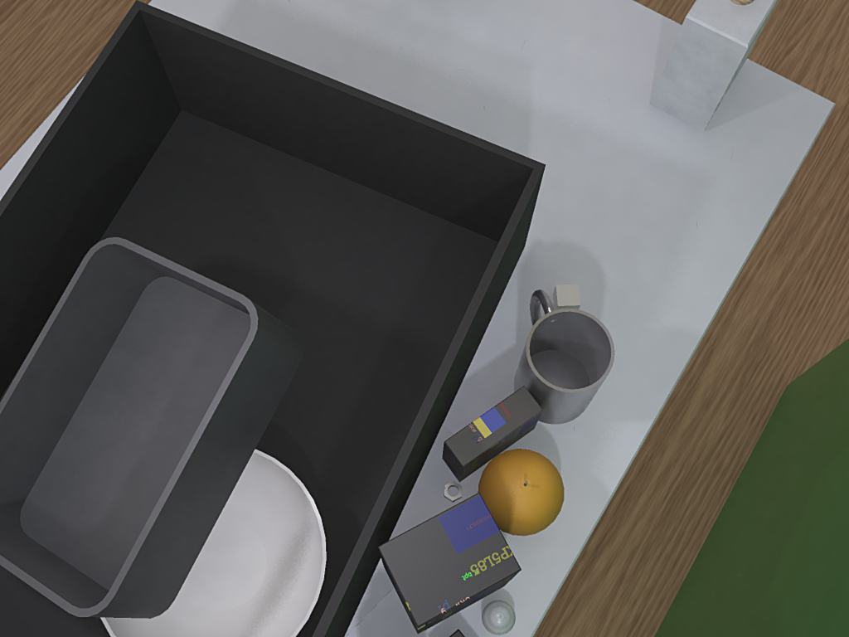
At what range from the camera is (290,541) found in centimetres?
86.6

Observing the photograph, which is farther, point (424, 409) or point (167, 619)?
point (167, 619)

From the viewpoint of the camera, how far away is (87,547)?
81.5 cm

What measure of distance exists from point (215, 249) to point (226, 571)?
318mm

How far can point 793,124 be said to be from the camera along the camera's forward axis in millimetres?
1034

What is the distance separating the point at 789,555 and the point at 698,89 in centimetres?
53.4

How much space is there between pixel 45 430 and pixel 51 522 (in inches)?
3.11

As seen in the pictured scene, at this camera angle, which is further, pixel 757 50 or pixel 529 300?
pixel 757 50

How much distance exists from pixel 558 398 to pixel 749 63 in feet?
1.565

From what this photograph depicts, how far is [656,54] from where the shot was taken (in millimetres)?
1063

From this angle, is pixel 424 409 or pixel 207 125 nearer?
pixel 424 409

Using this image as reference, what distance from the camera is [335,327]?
94.9cm

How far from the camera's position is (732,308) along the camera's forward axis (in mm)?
1732

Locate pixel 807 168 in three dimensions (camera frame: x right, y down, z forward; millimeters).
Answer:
(721, -282, 1829)

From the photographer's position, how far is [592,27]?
3.524ft

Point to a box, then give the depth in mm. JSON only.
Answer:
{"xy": [491, 433], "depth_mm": 842}

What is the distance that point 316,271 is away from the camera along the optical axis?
0.969m

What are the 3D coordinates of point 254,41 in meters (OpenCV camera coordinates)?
(-0.186, -0.304, 1.065)

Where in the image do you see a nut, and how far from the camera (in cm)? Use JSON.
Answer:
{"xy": [455, 485], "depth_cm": 89.0}
